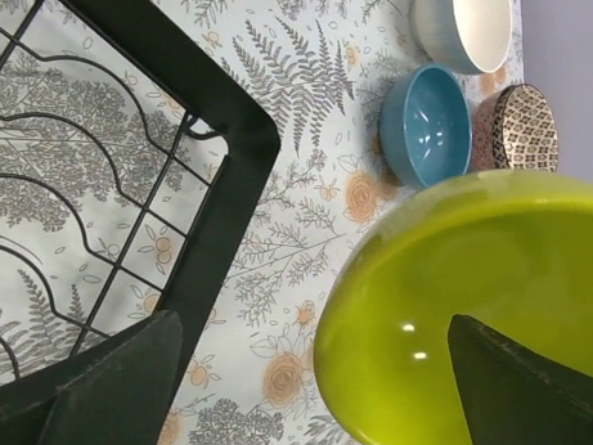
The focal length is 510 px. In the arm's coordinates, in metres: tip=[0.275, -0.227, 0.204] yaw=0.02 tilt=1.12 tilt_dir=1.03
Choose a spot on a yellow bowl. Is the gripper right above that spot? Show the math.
Yellow bowl: at (535, 252)
Going straight down, the gripper lands at: (313, 324)
Error right in the picture ≈ 0.066 m
Error up in the picture ≈ 0.021 m
Picture right, in the arm's axes = (cos(yaw), sin(yaw)) = (cos(0.02), sin(0.02)) = (1.000, 0.020)
Picture up, in the arm's axes = (-sin(yaw), cos(yaw)) = (-0.020, 1.000)
Move = error right × picture right + error up × picture up = 0.066 × (1.000, 0.020) + 0.021 × (-0.020, 1.000) = (0.066, 0.022) m
New position = tip + move = (0.275, -0.227) + (0.066, 0.022) = (0.341, -0.205) m
Distance to move = √(0.066² + 0.022²) = 0.070 m
Lined up (within 0.02 m)? 0.070 ≥ 0.02, so no
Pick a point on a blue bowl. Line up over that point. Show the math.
Blue bowl: at (423, 120)
Going straight down, the gripper lands at: (313, 324)
Error right in the picture ≈ 0.322 m
Error up in the picture ≈ 0.153 m
Picture right, in the arm's axes = (cos(yaw), sin(yaw)) = (cos(0.02), sin(0.02)) = (1.000, 0.020)
Picture up, in the arm's axes = (-sin(yaw), cos(yaw)) = (-0.020, 1.000)
Move = error right × picture right + error up × picture up = 0.322 × (1.000, 0.020) + 0.153 × (-0.020, 1.000) = (0.319, 0.159) m
New position = tip + move = (0.275, -0.227) + (0.319, 0.159) = (0.594, -0.068) m
Distance to move = √(0.319² + 0.159²) = 0.356 m
Lined up before moving (within 0.02 m)? 0.356 ≥ 0.02, so no
